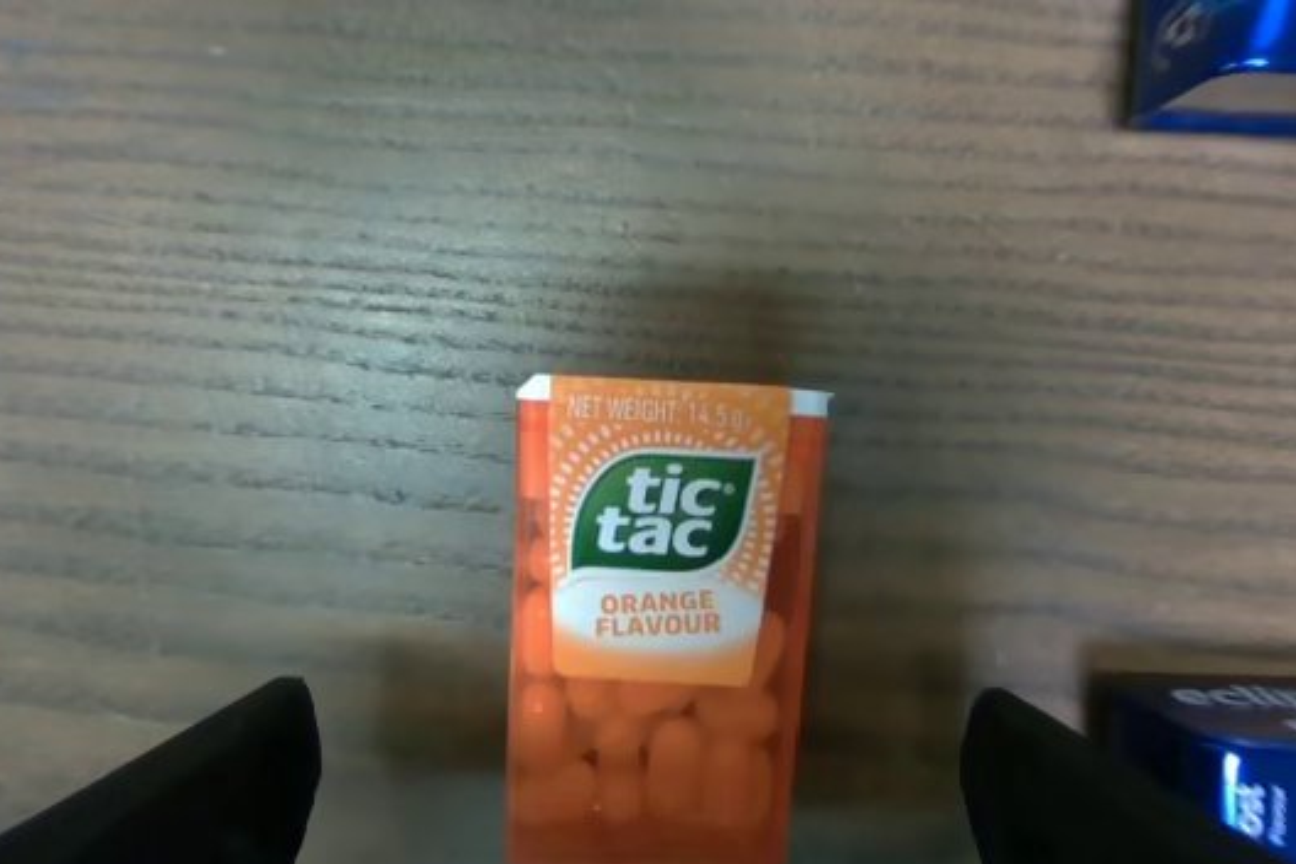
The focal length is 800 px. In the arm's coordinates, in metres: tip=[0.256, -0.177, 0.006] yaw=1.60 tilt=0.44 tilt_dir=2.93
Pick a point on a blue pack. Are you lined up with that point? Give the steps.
Blue pack: pixel (1255, 65)
Going straight down, the gripper lands at: (625, 738)
Gap right in the image ~ 0.070 m
Gap up in the image ~ 0.079 m
Image right, in the arm's axes = (cos(yaw), sin(yaw)) = (cos(1.60), sin(1.60)) = (-0.029, 1.000)
Image up, in the arm's axes = (-sin(yaw), cos(yaw)) = (-1.000, -0.029)
Move = gap right * image right + gap up * image up = 0.070 * (-0.029, 1.000) + 0.079 * (-1.000, -0.029) = (-0.081, 0.068) m
New position = tip + move = (0.256, -0.177) + (-0.081, 0.068) = (0.175, -0.109) m
Distance to move = sqrt((-0.081)**2 + 0.068**2) = 0.106 m
Lined up (within 0.02 m)? 0.106 >= 0.02, so no
